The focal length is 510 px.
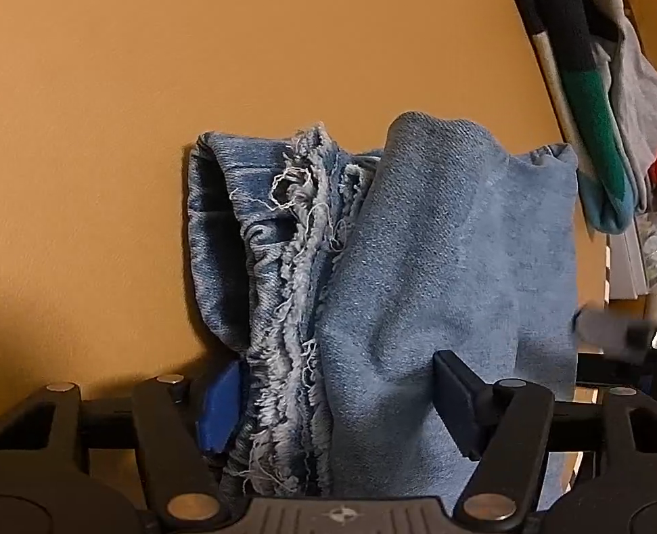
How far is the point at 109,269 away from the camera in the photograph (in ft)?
0.401

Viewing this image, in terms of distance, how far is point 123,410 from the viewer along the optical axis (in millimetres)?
92

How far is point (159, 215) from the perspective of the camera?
0.440 ft

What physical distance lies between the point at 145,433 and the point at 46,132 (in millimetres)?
78

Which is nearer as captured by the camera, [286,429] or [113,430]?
[113,430]

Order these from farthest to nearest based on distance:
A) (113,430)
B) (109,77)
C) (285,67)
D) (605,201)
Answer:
(605,201) → (285,67) → (109,77) → (113,430)

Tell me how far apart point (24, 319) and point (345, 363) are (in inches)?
3.23

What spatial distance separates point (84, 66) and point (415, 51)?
0.170 metres

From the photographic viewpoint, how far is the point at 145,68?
5.13 inches

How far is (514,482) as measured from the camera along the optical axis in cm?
6.7

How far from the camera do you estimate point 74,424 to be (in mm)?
81

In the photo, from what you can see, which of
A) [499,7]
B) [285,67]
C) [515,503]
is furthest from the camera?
[499,7]

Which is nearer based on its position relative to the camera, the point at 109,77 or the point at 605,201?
the point at 109,77

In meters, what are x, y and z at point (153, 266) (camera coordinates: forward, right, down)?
(0.132, -0.047, 0.000)

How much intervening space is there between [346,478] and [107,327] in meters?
0.076

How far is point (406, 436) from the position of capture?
5.27 inches

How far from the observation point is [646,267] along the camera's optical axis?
1213 millimetres

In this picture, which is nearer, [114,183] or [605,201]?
[114,183]

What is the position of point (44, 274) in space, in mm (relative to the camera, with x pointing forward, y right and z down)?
(109, -68, 3)

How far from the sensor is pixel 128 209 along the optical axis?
0.127 metres

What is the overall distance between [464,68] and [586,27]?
230mm

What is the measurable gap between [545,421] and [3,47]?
0.480ft

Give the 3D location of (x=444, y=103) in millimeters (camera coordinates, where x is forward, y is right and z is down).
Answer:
(256, 62, -86)
